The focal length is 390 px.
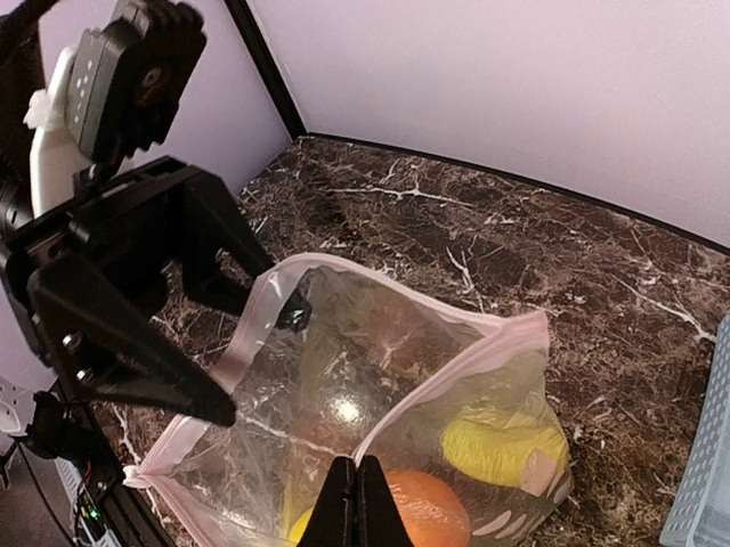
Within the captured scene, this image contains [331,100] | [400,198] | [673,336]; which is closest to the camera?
[673,336]

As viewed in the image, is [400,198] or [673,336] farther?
[400,198]

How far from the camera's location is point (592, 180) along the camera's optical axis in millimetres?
502

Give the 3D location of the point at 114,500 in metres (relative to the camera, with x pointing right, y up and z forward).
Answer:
(-0.345, -0.326, 0.423)

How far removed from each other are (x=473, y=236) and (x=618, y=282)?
21.0cm

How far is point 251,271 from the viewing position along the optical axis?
16.4cm

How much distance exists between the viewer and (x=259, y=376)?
0.16 metres

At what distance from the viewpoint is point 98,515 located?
1.349 feet

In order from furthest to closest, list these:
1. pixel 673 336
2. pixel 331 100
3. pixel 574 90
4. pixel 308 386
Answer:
pixel 331 100
pixel 574 90
pixel 673 336
pixel 308 386

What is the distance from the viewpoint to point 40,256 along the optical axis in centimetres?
11.0

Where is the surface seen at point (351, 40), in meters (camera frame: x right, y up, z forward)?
(-0.004, 0.398, 0.583)

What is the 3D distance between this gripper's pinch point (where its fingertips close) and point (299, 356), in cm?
7.9

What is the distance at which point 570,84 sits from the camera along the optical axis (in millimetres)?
415

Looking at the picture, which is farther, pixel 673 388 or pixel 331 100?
pixel 331 100

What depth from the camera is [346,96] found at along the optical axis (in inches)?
27.75

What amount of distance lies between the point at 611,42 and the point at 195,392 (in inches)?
20.47

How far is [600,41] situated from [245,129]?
2.252 feet

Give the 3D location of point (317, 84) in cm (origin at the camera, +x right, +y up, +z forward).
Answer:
(-7.4, 38.4, 72.6)

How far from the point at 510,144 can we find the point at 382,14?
0.28m

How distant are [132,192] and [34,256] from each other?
0.05 metres

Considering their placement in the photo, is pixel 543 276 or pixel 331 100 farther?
pixel 331 100

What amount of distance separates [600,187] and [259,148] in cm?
68.5

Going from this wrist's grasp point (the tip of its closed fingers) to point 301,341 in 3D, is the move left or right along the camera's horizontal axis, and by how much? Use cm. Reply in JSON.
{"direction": "left", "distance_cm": 2.3}

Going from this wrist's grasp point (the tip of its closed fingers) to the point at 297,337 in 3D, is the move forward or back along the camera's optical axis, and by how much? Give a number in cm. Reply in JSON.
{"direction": "forward", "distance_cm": 7.2}

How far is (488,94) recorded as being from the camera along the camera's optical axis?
512mm

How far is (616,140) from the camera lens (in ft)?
1.41

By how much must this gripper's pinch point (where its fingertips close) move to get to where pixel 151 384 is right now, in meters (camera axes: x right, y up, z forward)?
(-0.073, 0.012, 0.030)
